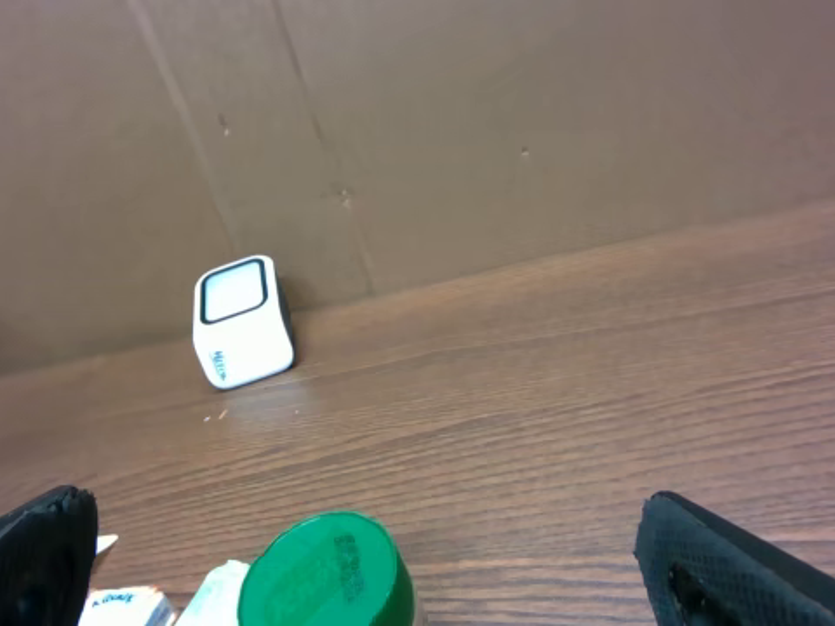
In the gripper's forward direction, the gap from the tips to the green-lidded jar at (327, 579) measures 8.3 centimetres.
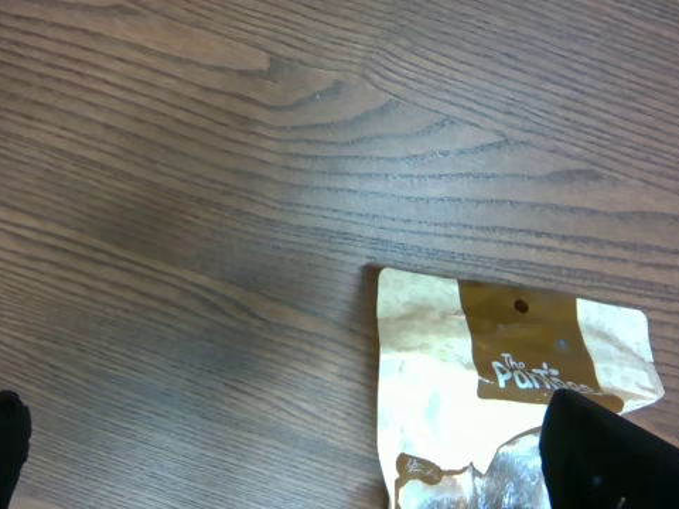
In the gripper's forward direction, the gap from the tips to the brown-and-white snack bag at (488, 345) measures 12.7 centimetres.
